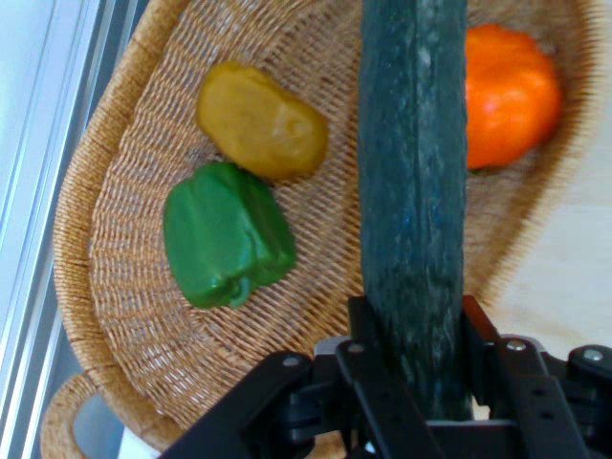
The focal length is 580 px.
- What's the depth to the point at [402, 415] (centimetres)?
- 10.4 cm
- Which one is farther, camera-wise: the green pepper at pixel [227, 237] or the orange-red tomato at pixel [509, 95]?
- the green pepper
- The potato at pixel [260, 120] — depth (centimetres)?
- 34.7 cm
- Distance between the potato at pixel [260, 120] and the point at [402, 415] please
Answer in centimetres.
- 26.6 cm
